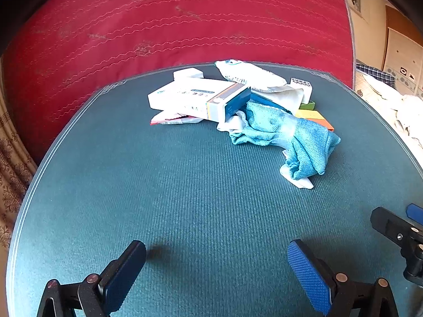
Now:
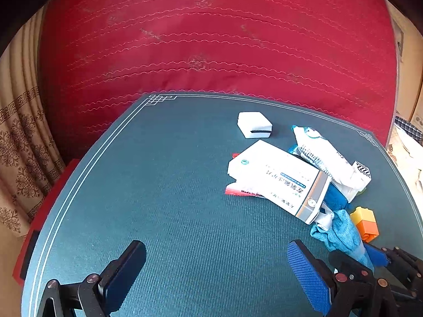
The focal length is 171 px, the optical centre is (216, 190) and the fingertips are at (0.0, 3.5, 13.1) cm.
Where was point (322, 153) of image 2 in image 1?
[245, 74]
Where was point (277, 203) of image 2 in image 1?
[192, 114]
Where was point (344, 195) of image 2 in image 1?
[277, 103]
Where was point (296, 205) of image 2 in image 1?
[204, 107]
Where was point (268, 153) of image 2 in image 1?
[185, 82]
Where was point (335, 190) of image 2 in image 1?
[263, 100]
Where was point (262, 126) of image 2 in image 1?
[194, 74]
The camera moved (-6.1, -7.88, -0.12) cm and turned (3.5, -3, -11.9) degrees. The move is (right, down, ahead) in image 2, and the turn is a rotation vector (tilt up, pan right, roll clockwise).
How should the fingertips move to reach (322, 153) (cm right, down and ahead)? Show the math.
In image 1: (245, 74)
Lens distortion: too large to triangulate
Depth ≈ 18.8 cm
Right of the camera ≈ 13.8 cm
Down from the camera ≈ -4.8 cm
Offset = (right, down, depth) − fingertips = (13.8, -4.8, 18.8) − (0.0, 3.5, 13.1) = (13.8, -8.3, 5.7) cm
Between the fingers? no
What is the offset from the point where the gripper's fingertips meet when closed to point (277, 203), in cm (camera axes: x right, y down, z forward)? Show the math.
In image 1: (192, 114)
Lens distortion: too large to triangulate
Depth ≈ 15.5 cm
Right of the camera ≈ 5.8 cm
Down from the camera ≈ 1.2 cm
Offset = (right, down, depth) − fingertips = (5.8, 1.2, 15.5) − (0.0, 3.5, 13.1) = (5.8, -2.3, 2.4) cm
Between the fingers? no
